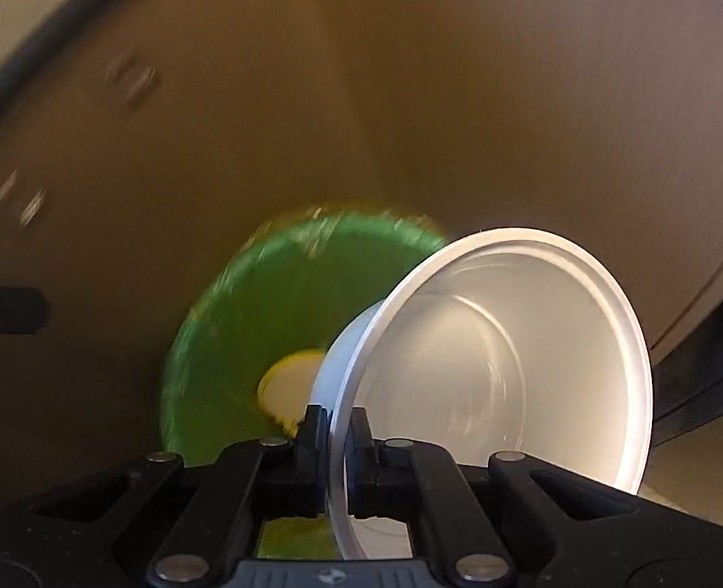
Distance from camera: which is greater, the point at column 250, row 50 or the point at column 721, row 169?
The point at column 250, row 50, by depth.
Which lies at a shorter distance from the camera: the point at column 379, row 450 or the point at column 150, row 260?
The point at column 379, row 450 is closer.
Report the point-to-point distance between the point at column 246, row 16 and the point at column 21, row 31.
Roughly 183 millimeters in a straight line.
